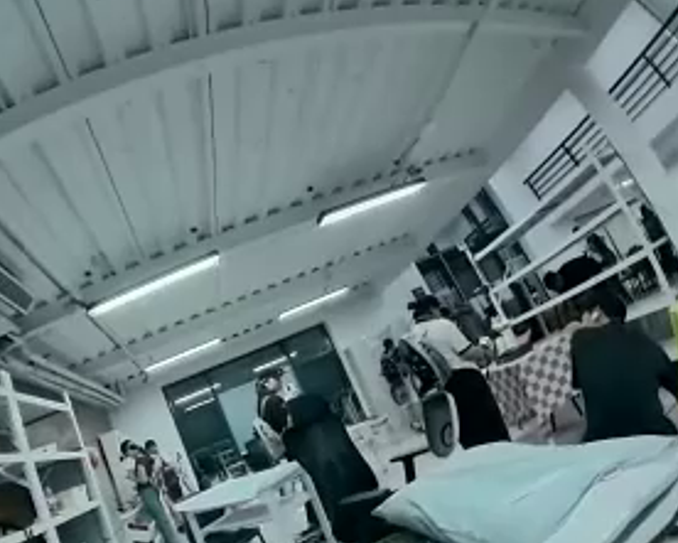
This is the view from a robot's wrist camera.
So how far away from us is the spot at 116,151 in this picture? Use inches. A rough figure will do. I'd estimate 79 inches.
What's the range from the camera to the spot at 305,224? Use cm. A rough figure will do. Roughly 386 centimetres from the viewpoint.
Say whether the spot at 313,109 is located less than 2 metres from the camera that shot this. No
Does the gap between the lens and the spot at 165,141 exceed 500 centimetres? No
